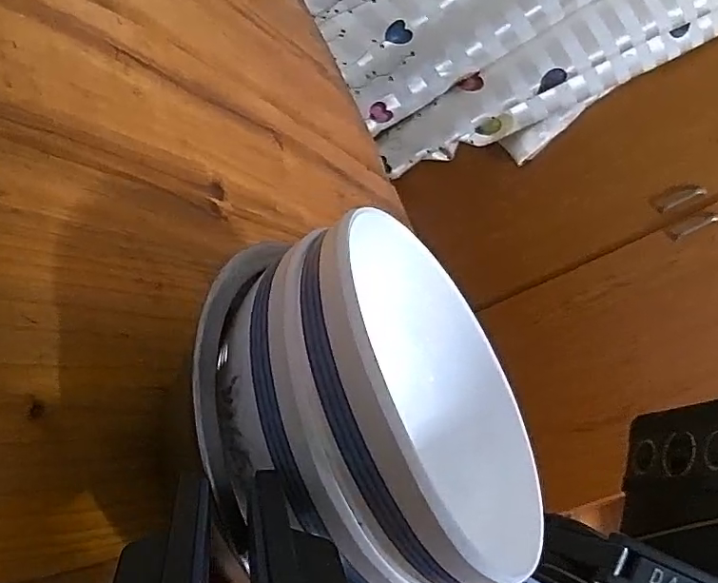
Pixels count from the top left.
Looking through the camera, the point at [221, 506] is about 118 mm away.
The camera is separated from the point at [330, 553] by 94 mm.
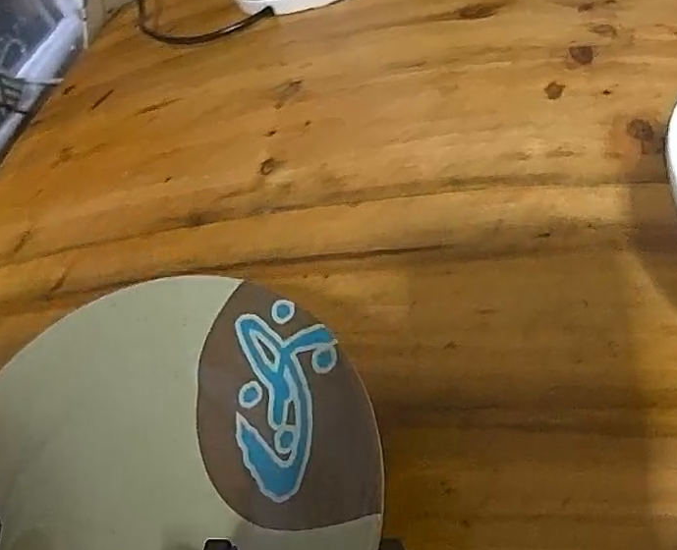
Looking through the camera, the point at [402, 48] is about 324 mm away.
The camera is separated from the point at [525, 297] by 201 mm.
